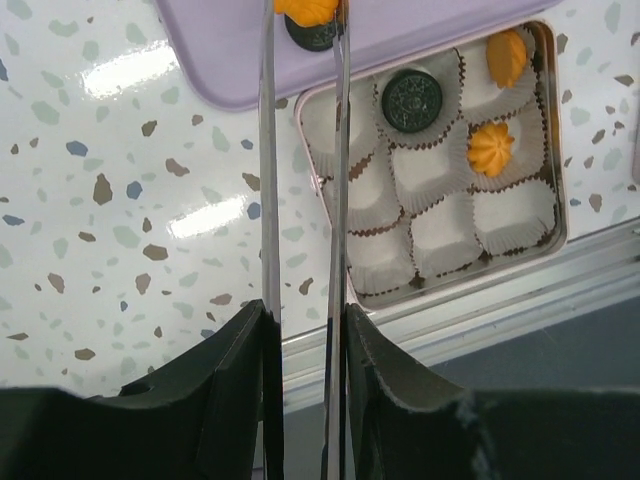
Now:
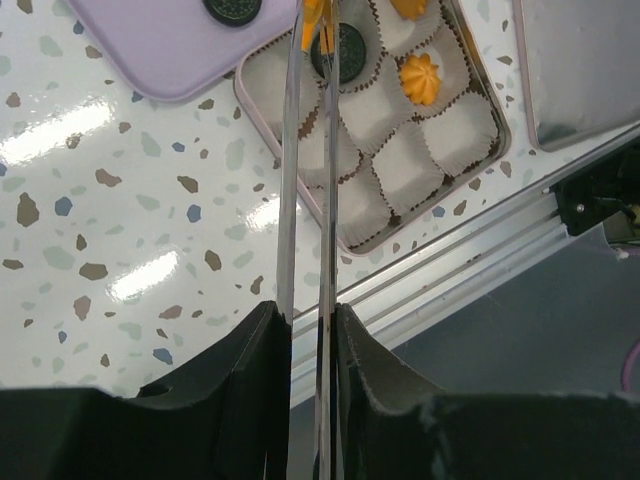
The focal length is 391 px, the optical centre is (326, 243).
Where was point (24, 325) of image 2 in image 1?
[92, 291]
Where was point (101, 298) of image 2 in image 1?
[160, 277]
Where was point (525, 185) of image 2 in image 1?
[614, 222]
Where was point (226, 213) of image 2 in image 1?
[285, 214]
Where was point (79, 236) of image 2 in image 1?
[145, 219]
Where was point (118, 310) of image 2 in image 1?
[174, 290]
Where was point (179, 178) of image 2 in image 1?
[244, 175]
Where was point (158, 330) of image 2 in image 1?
[208, 313]
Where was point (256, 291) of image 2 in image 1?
[304, 292]
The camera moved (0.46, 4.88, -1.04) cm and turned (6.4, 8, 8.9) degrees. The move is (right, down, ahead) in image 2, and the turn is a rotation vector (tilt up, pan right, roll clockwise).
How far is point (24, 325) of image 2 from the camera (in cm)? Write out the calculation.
Same point in image 1: (92, 291)
Lens distortion: small
Without the rotation = (92, 291) rotated by (-6.4, -8, -8.9) degrees = (18, 389)
Disparity in y = 389 - 325 = 64 px
Pixels from centre = 389 - 243 = 146 px
Depth = (focal length * move down - pixels from centre * move ahead) / disparity = (391 * 4.88 - 146 * (-1.04)) / 64 = (1908.08 - (-151.84)) / 64 = 2059.92 / 64 = 32.2 cm
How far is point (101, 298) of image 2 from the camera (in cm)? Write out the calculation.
Same point in image 1: (160, 277)
Lens distortion: small
Without the rotation = (160, 277) rotated by (-6.4, -8, -8.9) degrees = (99, 358)
Disparity in y = 358 - 298 = 60 px
Pixels from centre = 358 - 243 = 115 px
Depth = (focal length * move down - pixels from centre * move ahead) / disparity = (391 * 4.88 - 115 * (-1.04)) / 60 = (1908.08 - (-119.6)) / 60 = 2027.68 / 60 = 33.8 cm
